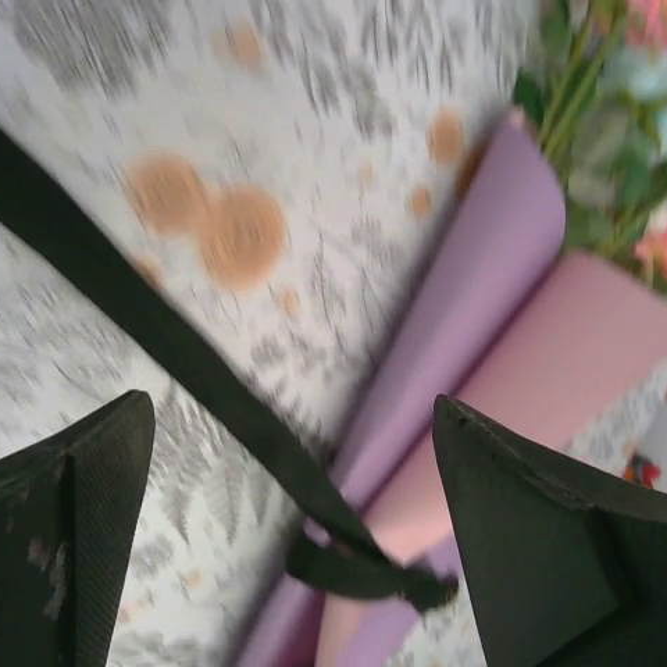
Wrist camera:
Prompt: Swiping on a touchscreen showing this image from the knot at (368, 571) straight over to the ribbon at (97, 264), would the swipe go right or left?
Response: Left

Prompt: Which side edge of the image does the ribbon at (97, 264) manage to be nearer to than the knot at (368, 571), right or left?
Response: Left

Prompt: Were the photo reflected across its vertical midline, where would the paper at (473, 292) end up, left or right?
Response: Left

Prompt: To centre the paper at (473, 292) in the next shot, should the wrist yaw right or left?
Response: Right

